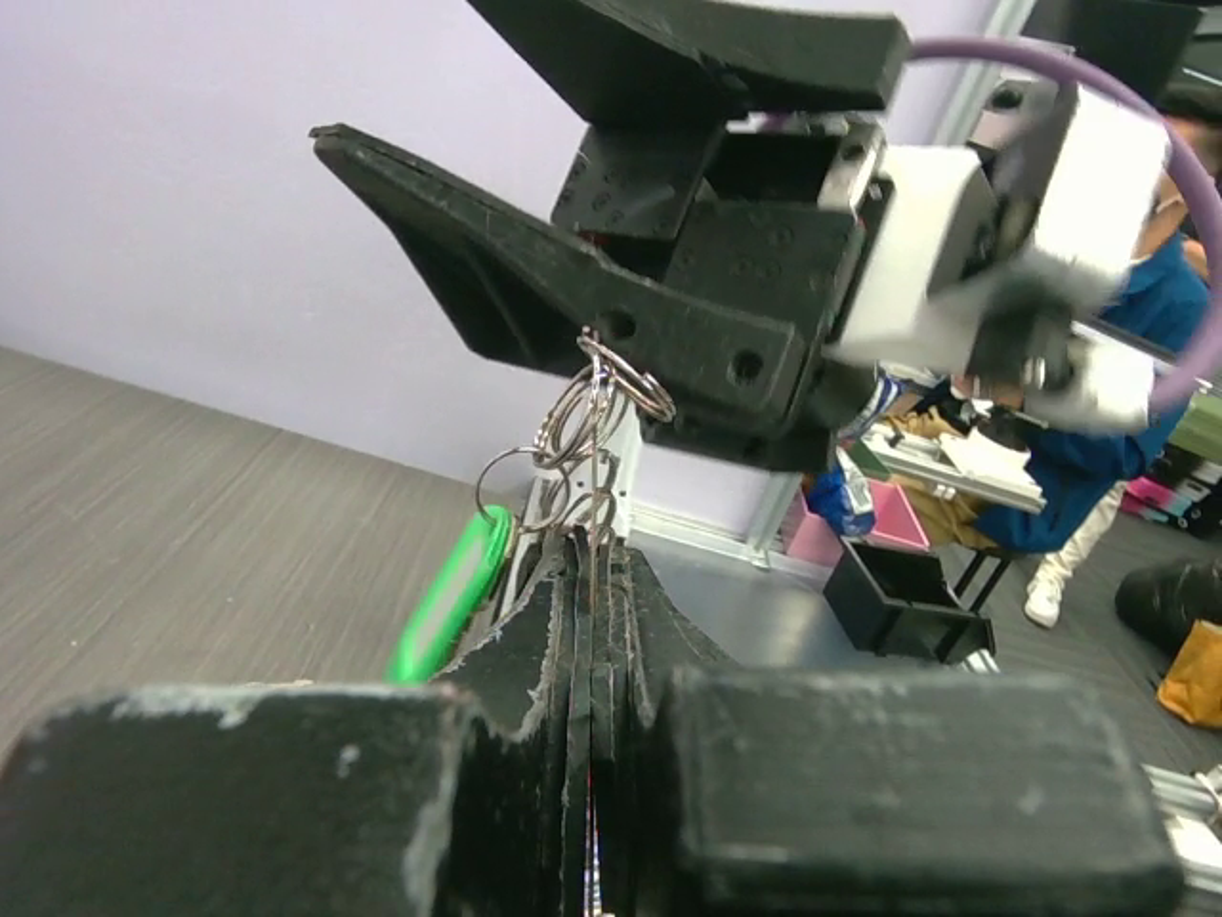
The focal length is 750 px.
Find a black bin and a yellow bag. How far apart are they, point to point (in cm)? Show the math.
Black bin: pixel (892, 602), depth ≈ 79.8 cm
Yellow bag: pixel (1190, 692), depth ≈ 252.2 cm
Gap in the image plane ≈ 178.3 cm
Depth gap = 252.2 - 79.8 = 172.4 cm
Distance = sqrt(gap in the image plane^2 + depth gap^2) = sqrt(178.3^2 + 172.4^2) = 248.0 cm
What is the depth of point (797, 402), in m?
0.184
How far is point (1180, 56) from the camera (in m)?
0.709
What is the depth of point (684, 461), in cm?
93.0
